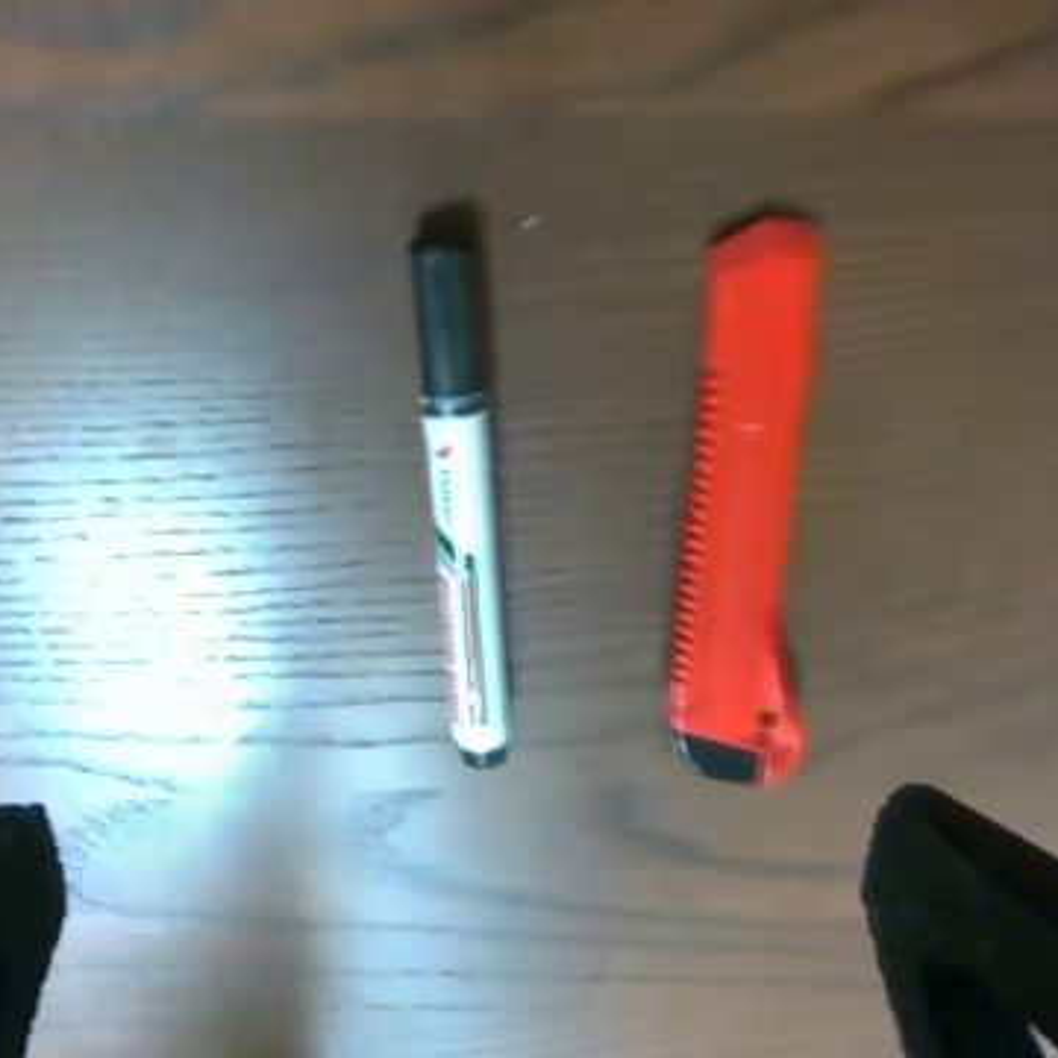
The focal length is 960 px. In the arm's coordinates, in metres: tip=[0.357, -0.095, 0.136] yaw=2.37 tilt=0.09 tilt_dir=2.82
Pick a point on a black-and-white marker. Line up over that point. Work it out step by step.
Black-and-white marker: pixel (456, 504)
Where the gripper would land: (405, 435)
Offset right in the picture: about 0.012 m
Offset up in the picture: about -0.012 m
Picture right, in the arm's axes = (cos(yaw), sin(yaw)) = (cos(2.37), sin(2.37)) = (-0.717, 0.697)
Picture up, in the arm's axes = (-sin(yaw), cos(yaw)) = (-0.697, -0.717)
Move = offset right * picture right + offset up * picture up = 0.012 * (-0.717, 0.697) + (-0.012) * (-0.697, -0.717) = (0.000, 0.017) m
New position = tip + move = (0.357, -0.095) + (0.000, 0.017) = (0.357, -0.078) m
Length of the move = sqrt(0.000^2 + 0.017^2) = 0.017 m
Already lined up (within 0.02 m)? 0.017 < 0.02, so yes
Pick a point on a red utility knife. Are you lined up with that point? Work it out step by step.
Red utility knife: pixel (745, 504)
Where the gripper would land: (405, 435)
Offset right in the picture: about 0.080 m
Offset up in the picture: about -0.014 m
Picture right, in the arm's axes = (cos(yaw), sin(yaw)) = (cos(2.37), sin(2.37)) = (-0.717, 0.697)
Picture up, in the arm's axes = (-sin(yaw), cos(yaw)) = (-0.697, -0.717)
Move = offset right * picture right + offset up * picture up = 0.080 * (-0.717, 0.697) + (-0.014) * (-0.697, -0.717) = (-0.048, 0.066) m
New position = tip + move = (0.357, -0.095) + (-0.048, 0.066) = (0.309, -0.029) m
Length of the move = sqrt((-0.048)^2 + 0.066^2) = 0.082 m
Lined up (within 0.02 m)? 0.082 >= 0.02, so no
